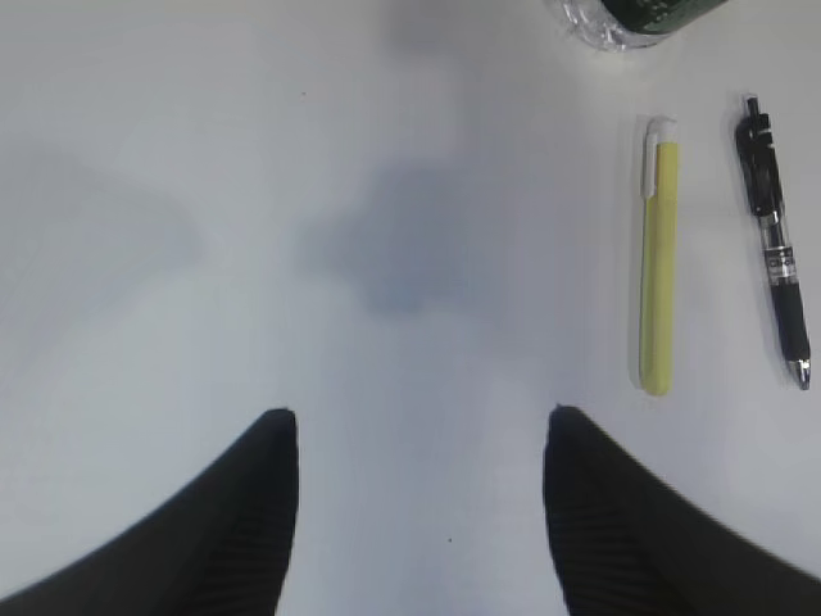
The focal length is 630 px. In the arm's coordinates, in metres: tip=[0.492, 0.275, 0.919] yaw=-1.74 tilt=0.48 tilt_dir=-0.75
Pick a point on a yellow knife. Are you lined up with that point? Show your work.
Yellow knife: at (657, 257)
Where the gripper would land: (320, 372)
Error right in the picture ≈ 0.155 m
Error up in the picture ≈ 0.052 m
Picture right, in the arm's axes = (cos(yaw), sin(yaw)) = (cos(-1.74), sin(-1.74)) = (-0.168, -0.986)
Picture up, in the arm's axes = (-sin(yaw), cos(yaw)) = (0.986, -0.168)
Move = error right × picture right + error up × picture up = 0.155 × (-0.168, -0.986) + 0.052 × (0.986, -0.168) = (0.025, -0.162) m
Target = tip + move = (0.492, 0.275) + (0.025, -0.162) = (0.517, 0.113) m
Distance to move = √(0.025² + (-0.162)²) = 0.164 m
Lined up (within 0.02 m)? 0.164 ≥ 0.02, so no
